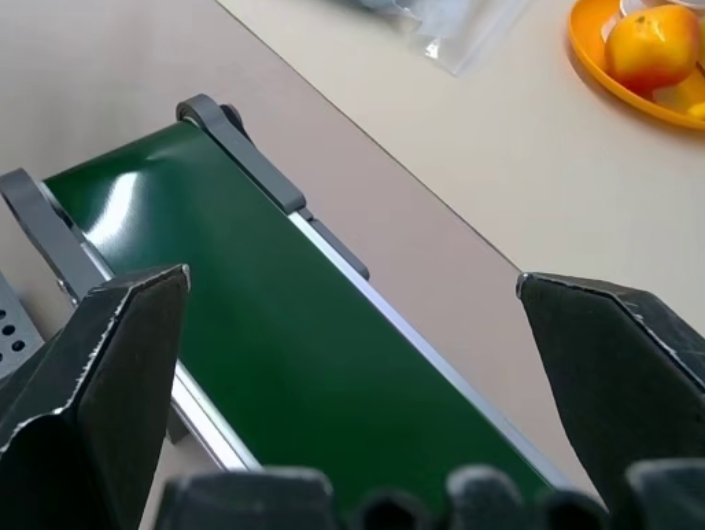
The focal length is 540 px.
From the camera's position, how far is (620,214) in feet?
1.281

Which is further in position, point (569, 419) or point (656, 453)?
point (569, 419)

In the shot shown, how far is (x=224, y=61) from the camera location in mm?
405

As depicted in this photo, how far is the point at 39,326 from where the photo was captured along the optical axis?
261mm

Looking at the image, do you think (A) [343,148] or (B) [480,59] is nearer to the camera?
(A) [343,148]

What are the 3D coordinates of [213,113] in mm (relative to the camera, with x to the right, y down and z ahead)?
(-71, -77, 271)

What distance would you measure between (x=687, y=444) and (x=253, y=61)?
15.99 inches

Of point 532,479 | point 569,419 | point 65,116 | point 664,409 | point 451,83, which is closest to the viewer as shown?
point 664,409

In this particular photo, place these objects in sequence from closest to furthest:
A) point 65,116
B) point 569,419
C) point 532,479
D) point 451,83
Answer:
point 569,419, point 532,479, point 65,116, point 451,83

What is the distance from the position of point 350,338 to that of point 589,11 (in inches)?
17.75

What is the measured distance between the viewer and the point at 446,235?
1.153 feet

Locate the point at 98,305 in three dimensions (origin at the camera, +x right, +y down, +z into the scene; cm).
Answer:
(-3.4, 0.5, 7.1)

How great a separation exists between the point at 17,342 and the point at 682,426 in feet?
0.801

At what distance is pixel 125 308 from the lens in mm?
70

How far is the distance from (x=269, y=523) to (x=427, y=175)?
0.347 m

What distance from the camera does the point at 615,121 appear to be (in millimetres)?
450

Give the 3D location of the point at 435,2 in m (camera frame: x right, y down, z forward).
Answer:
(0.070, -0.224, 0.464)

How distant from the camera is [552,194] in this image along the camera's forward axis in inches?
15.36

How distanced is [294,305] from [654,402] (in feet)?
0.546

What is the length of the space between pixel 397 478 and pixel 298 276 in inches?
3.50

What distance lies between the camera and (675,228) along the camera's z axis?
0.393m

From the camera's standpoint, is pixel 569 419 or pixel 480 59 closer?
pixel 569 419

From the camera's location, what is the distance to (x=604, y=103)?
1.510 feet
